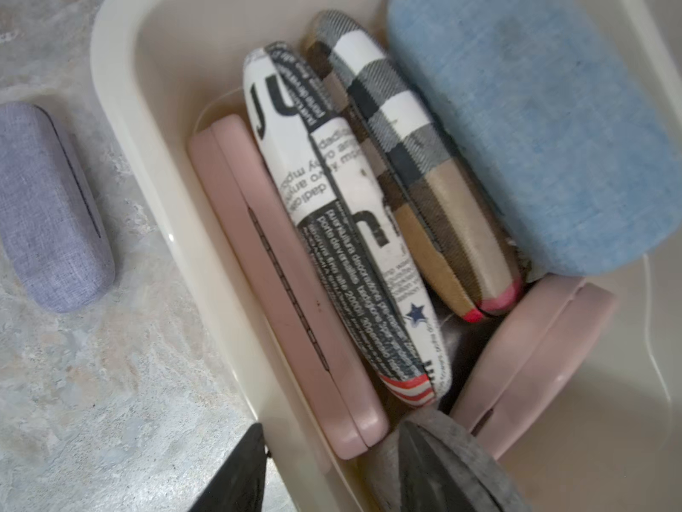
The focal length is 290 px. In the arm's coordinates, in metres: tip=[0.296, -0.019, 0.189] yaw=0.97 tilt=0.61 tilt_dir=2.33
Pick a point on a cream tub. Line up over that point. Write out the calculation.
Cream tub: at (131, 146)
Going straight down, the gripper lands at: (301, 355)
Gap right in the image ≈ -0.075 m
Gap up in the image ≈ 0.094 m
Image right, in the arm's axes = (cos(yaw), sin(yaw)) = (cos(0.97), sin(0.97)) = (0.565, 0.825)
Image up, in the arm's axes = (-sin(yaw), cos(yaw)) = (-0.825, 0.565)
Move = gap right × image right + gap up × image up = -0.075 × (0.565, 0.825) + 0.094 × (-0.825, 0.565) = (-0.120, -0.009) m
New position = tip + move = (0.296, -0.019) + (-0.120, -0.009) = (0.176, -0.028) m
Distance to move = √((-0.120)² + (-0.009)²) = 0.120 m
Lined up to begin with (within 0.02 m)? 0.120 ≥ 0.02, so no
